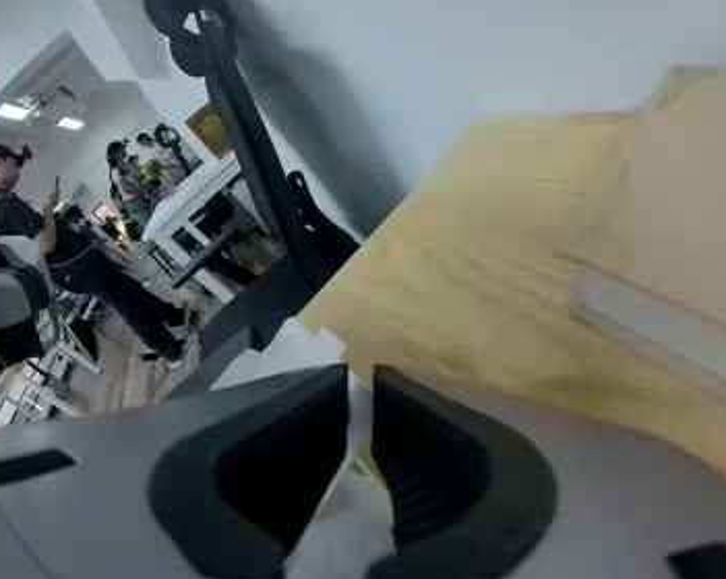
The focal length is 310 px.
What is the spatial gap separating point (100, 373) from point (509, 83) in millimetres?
4004

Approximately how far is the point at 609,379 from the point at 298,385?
0.121 m

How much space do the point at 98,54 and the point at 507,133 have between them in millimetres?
2608

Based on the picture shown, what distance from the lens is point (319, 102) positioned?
50.1 centimetres

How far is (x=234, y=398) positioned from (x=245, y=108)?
15.67 inches

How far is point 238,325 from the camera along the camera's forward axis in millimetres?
882

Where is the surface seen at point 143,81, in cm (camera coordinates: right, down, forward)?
(-153.5, -134.0, 157.4)

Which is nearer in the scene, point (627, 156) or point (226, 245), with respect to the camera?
point (627, 156)

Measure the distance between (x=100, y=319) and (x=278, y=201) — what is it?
173.34 inches

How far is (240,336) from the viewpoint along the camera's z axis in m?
0.499

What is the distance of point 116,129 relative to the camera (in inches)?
132.41

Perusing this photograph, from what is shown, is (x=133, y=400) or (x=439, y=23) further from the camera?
(x=133, y=400)

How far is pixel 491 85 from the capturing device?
23.9cm

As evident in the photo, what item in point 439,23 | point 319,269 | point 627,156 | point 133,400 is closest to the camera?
point 627,156

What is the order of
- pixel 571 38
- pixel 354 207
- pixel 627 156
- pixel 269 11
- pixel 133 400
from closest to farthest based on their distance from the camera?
1. pixel 627 156
2. pixel 571 38
3. pixel 269 11
4. pixel 354 207
5. pixel 133 400

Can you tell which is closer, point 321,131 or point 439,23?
point 439,23

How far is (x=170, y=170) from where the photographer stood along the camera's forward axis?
2.767 m

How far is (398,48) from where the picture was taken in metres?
0.274

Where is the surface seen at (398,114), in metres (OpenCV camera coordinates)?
(0.049, -0.236, 0.380)

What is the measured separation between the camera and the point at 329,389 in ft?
0.342

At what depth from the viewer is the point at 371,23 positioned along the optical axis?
0.265 meters

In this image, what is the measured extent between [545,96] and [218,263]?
977mm

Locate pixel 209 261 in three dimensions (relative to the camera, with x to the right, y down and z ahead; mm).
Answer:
(-478, -74, 927)
